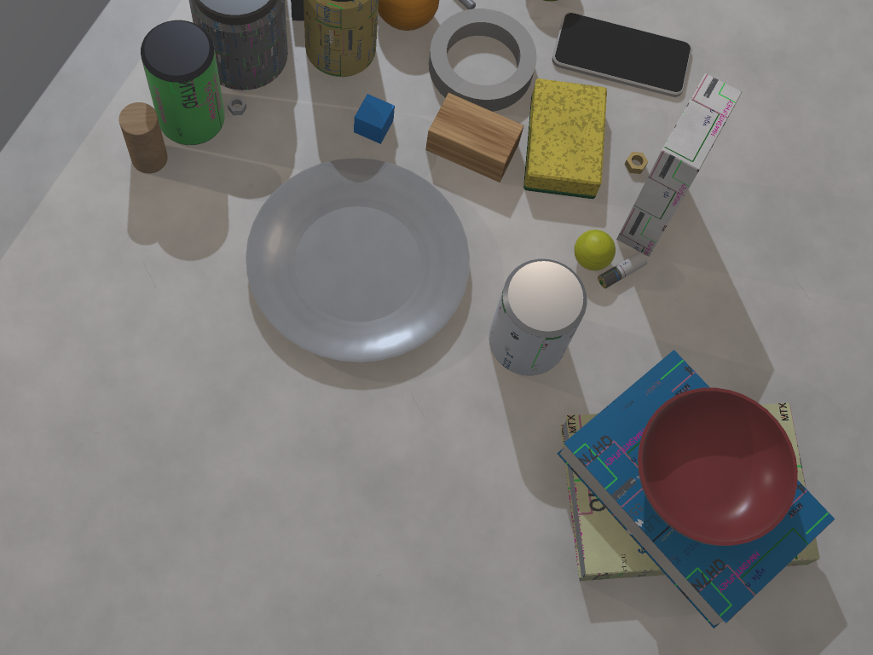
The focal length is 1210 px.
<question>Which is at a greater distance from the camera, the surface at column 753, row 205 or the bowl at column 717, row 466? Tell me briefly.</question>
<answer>That's the surface at column 753, row 205.</answer>
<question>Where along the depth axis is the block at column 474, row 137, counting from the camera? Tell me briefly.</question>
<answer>Roughly 1180 millimetres from the viewpoint.</answer>
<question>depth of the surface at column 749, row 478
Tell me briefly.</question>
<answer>Maybe 1044 millimetres.</answer>
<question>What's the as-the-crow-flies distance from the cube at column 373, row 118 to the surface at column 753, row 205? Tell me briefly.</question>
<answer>Roughly 392 millimetres in a straight line.</answer>
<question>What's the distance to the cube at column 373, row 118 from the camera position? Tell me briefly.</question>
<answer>Depth: 1190 millimetres.</answer>
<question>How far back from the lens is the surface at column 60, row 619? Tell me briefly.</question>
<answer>I'd say 1025 millimetres.</answer>
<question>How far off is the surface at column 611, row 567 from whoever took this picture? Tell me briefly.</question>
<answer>1048 millimetres, roughly.</answer>
